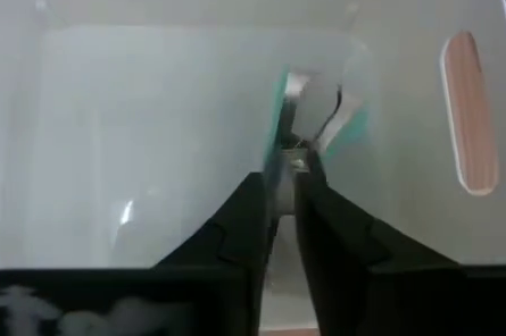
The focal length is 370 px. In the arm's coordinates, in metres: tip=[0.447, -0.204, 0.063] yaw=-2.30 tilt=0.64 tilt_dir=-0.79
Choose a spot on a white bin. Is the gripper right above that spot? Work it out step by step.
White bin: at (175, 87)
Where the gripper would land: (269, 210)
Error right in the image: about -0.045 m
Error up in the image: about 0.058 m
Image right, in the arm's axes = (cos(yaw), sin(yaw)) = (cos(-2.30), sin(-2.30)) = (-0.666, -0.746)
Image up, in the arm's axes = (-sin(yaw), cos(yaw)) = (0.746, -0.666)
Move = error right * image right + error up * image up = -0.045 * (-0.666, -0.746) + 0.058 * (0.746, -0.666) = (0.073, -0.005) m
New position = tip + move = (0.447, -0.204) + (0.073, -0.005) = (0.520, -0.209) m
Distance to move = sqrt(0.073^2 + (-0.005)^2) = 0.073 m
Lined up (within 0.02 m)? 0.073 >= 0.02, so no
